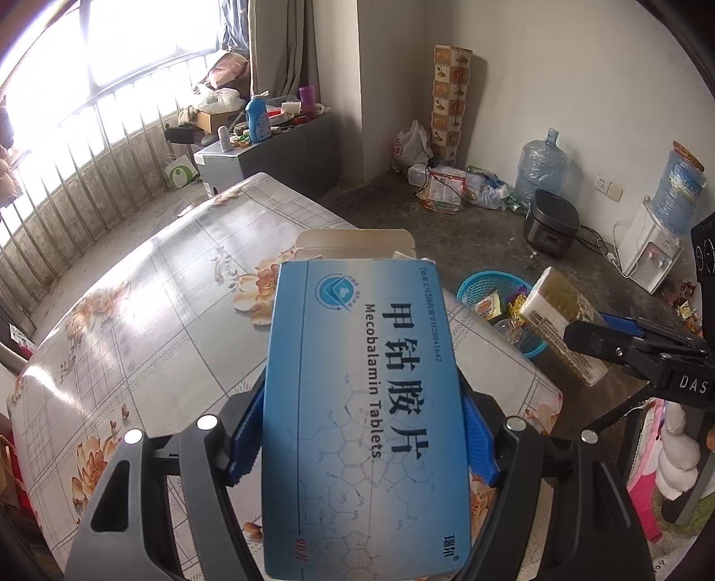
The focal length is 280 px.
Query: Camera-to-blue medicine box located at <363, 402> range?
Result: 85 millimetres
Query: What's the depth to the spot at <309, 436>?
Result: 79 millimetres
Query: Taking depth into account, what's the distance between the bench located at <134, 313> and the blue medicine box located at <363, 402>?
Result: 335 millimetres
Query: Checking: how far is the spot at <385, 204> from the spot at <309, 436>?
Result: 1224 millimetres
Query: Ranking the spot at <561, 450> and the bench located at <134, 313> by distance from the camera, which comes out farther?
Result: the bench located at <134, 313>
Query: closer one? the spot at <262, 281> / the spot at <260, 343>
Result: the spot at <260, 343>
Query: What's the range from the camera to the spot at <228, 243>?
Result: 331 millimetres
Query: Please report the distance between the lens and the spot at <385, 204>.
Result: 1193 millimetres
